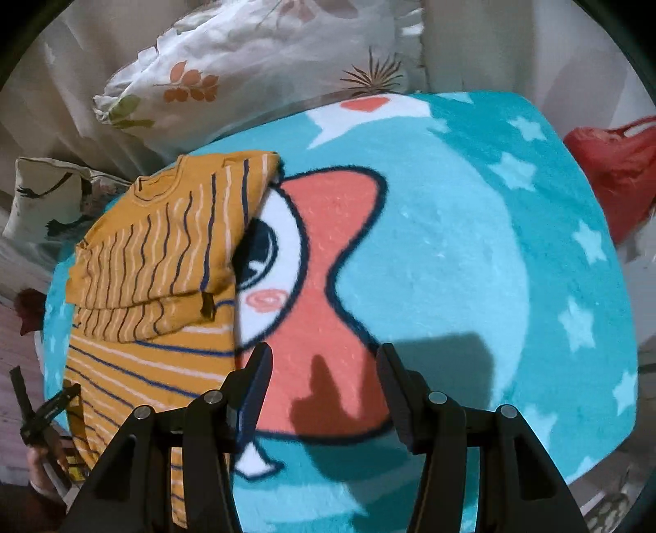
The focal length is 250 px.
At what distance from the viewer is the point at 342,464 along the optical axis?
153mm

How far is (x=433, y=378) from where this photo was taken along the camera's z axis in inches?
6.31

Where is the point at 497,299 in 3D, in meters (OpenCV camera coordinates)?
(0.134, 0.015, 0.166)

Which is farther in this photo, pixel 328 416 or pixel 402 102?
pixel 402 102

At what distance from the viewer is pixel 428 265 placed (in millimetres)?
187

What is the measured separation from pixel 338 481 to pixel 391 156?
0.954 feet

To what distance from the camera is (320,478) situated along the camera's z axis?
153 mm

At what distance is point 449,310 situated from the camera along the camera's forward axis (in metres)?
0.173

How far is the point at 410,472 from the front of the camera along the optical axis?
14.0 cm

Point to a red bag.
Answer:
(615,164)

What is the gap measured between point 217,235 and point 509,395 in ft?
0.935

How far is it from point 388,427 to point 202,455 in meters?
0.144

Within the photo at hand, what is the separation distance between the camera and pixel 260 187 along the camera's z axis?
23.2cm

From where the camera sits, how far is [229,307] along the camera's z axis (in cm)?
21.0

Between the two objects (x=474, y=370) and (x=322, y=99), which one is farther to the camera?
(x=322, y=99)

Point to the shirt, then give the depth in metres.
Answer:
(156, 267), 0.236 metres

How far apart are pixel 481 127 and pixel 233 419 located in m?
0.338

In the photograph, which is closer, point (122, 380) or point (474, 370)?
point (474, 370)

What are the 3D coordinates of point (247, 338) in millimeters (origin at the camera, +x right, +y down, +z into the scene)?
(-67, 48, 200)

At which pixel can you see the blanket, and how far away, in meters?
(451, 246), 0.187 meters
